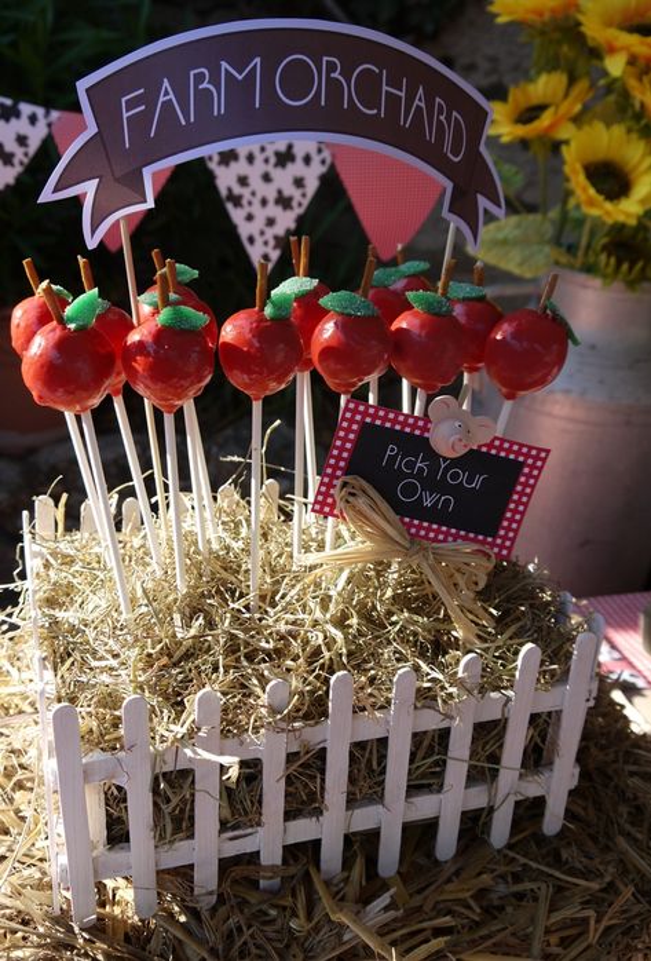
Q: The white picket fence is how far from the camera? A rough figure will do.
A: 634 millimeters
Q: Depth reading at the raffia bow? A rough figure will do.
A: 666 millimeters
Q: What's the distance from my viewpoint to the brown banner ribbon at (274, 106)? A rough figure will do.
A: 622 millimeters
